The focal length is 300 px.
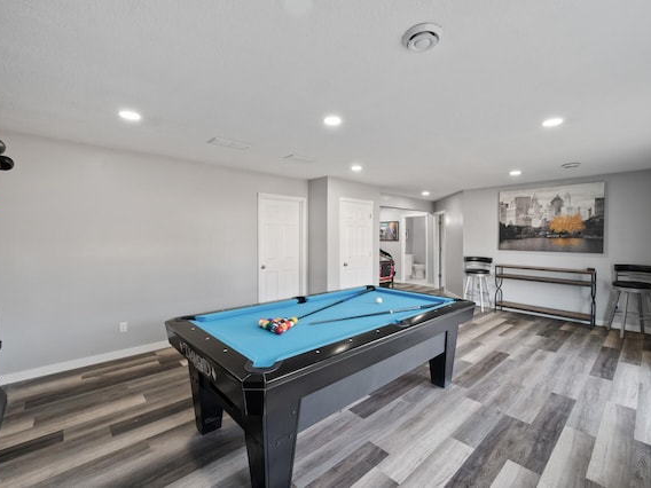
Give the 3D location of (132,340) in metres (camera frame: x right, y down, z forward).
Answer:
(-2.23, 1.12, 3.53)

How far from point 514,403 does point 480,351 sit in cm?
114

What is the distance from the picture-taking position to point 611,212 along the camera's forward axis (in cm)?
443

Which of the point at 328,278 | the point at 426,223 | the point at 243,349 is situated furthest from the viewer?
the point at 426,223

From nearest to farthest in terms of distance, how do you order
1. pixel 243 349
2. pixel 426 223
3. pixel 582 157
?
pixel 243 349
pixel 582 157
pixel 426 223

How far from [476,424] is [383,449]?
0.78 m

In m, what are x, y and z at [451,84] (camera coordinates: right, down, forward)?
(0.80, -1.02, 1.87)

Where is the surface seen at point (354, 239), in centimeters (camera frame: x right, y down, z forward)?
(53, -7, 531)

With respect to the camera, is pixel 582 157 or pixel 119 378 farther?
pixel 582 157

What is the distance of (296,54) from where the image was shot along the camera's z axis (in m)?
1.60

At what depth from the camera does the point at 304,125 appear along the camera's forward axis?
2.63 m

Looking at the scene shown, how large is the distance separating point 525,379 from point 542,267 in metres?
3.00

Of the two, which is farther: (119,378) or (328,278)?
(328,278)

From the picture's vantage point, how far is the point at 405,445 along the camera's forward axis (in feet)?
6.47

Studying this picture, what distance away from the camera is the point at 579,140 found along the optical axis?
290 cm

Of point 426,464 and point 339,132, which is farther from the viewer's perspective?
point 339,132

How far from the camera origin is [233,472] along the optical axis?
5.76ft

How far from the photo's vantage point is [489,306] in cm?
568

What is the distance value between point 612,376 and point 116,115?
16.8 ft

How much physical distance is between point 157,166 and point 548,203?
5.97 meters

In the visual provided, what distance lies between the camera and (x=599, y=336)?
13.3 ft

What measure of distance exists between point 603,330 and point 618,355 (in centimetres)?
118

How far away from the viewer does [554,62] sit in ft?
5.31
